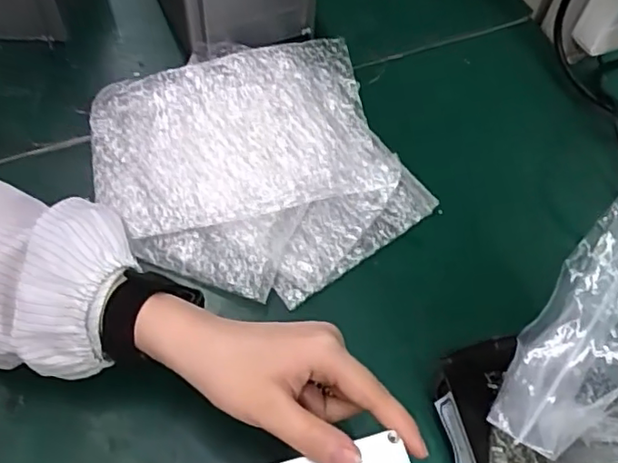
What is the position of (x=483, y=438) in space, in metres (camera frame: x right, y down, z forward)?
(0.108, 0.128, 0.373)

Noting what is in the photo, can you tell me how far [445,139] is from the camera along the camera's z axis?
0.54 m

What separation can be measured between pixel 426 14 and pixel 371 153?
214 millimetres

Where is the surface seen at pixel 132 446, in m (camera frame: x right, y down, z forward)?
(-0.116, 0.141, 0.397)

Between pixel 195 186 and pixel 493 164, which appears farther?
pixel 493 164

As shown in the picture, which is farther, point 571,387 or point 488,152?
point 488,152

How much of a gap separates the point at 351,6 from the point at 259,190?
249mm

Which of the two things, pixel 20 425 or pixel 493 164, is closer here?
pixel 20 425

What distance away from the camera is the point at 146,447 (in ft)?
1.31

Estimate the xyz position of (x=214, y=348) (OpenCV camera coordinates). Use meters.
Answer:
(-0.050, 0.062, 0.322)

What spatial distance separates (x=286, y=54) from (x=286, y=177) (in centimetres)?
11.3

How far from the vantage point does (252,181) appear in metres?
0.47

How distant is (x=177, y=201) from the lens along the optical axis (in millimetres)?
466

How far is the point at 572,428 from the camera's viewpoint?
301 mm

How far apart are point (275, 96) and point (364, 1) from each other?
0.18 metres

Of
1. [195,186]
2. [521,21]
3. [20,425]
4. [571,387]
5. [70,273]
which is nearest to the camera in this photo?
[571,387]

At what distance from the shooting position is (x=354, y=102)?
50.3 centimetres

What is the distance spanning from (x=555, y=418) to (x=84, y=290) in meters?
0.26

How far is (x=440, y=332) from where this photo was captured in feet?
1.49

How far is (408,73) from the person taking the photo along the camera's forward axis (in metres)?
0.57

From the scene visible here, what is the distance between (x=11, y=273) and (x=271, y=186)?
19.6cm

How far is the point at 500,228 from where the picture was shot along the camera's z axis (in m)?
0.51

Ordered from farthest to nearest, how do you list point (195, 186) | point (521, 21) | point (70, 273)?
point (521, 21) > point (195, 186) > point (70, 273)
